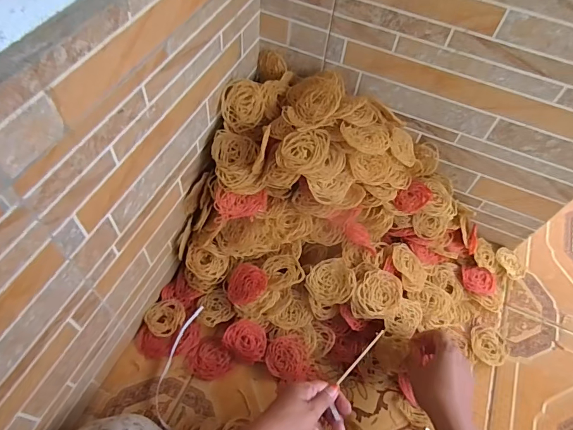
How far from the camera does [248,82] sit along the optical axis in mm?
530

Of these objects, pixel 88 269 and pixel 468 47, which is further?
pixel 468 47

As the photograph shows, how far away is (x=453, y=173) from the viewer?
0.63 m

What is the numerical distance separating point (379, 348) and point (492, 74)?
38.6 centimetres

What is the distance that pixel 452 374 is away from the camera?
1.507 ft

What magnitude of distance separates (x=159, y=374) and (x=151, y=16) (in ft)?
1.44

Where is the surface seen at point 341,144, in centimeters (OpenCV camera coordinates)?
(6.9, -8.8, 49.8)

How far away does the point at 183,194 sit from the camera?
53.9cm

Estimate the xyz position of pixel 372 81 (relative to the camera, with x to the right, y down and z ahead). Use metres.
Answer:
(0.122, -0.188, 0.565)

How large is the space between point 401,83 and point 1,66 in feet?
1.50

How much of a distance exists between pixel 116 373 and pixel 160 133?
33.9cm

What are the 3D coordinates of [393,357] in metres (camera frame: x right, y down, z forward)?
(0.150, 0.199, 0.560)

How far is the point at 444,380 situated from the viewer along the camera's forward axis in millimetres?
454

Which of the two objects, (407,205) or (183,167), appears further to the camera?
(407,205)

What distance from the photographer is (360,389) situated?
1.824ft

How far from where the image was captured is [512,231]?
0.67m

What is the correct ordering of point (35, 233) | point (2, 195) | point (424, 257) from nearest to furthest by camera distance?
point (2, 195) → point (35, 233) → point (424, 257)

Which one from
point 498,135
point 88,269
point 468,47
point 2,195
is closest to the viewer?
point 2,195

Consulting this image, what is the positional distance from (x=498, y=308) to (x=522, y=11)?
1.433ft

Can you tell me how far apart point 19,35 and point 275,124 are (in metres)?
0.31

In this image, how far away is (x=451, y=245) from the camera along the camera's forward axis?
2.114 feet

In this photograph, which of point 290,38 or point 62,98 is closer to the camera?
point 62,98

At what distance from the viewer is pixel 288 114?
500mm
